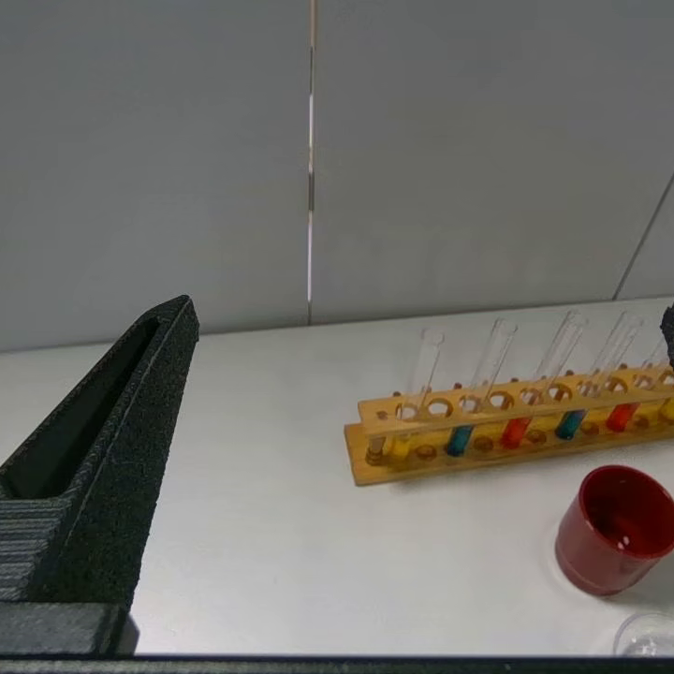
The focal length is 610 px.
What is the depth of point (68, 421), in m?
0.087
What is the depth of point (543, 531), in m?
0.546
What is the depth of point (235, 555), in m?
0.508
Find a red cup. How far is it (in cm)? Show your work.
Pixel: (622, 525)
Opposite edges: (587, 592), (649, 476)
Span in pixels = √((649 - 587)² + (592 - 476)²) = 132 px
True span ≈ 10.8 cm
Distance from the camera = focal length · true span / span in pixels = 610 · 10.8 / 132 = 49.9 cm
